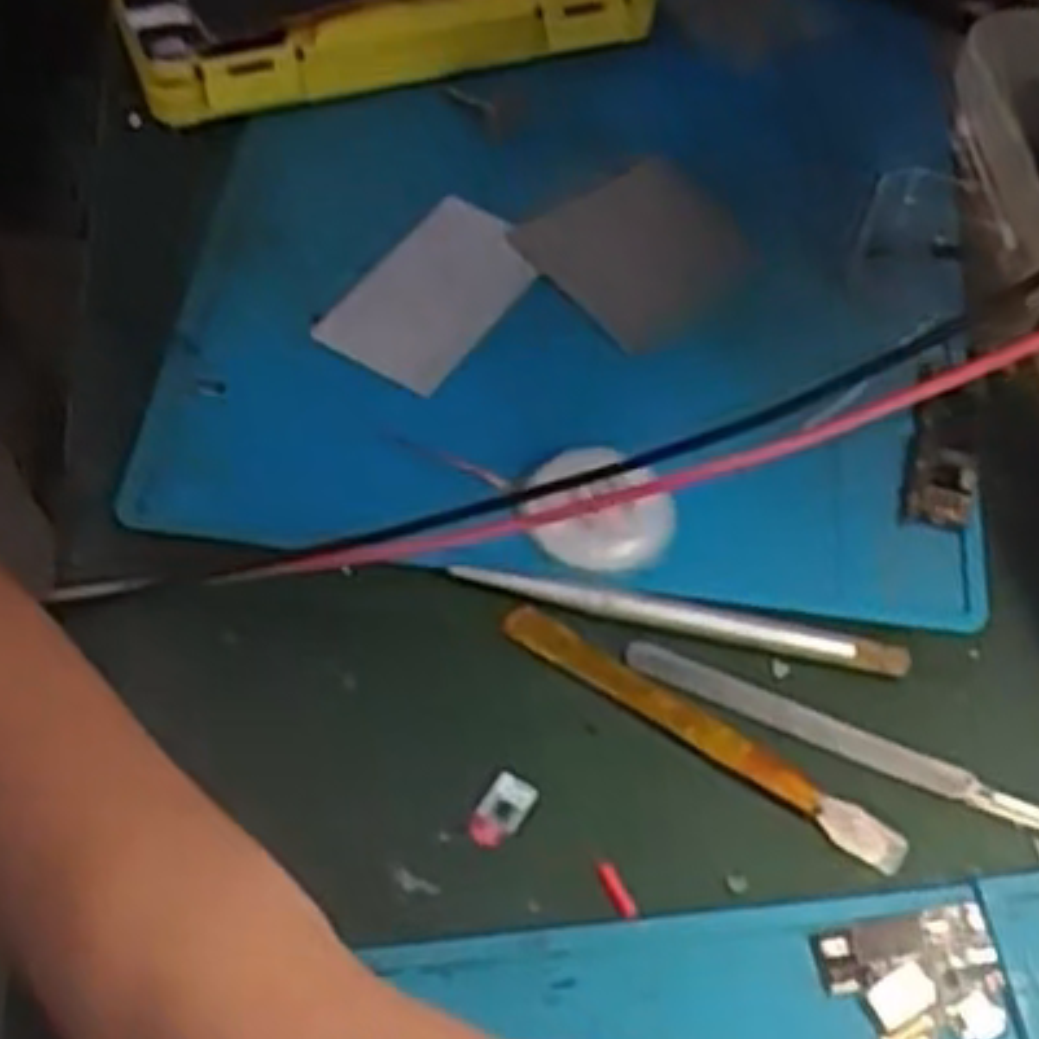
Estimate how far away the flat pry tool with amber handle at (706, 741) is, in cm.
41.6
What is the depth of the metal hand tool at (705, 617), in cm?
43.4
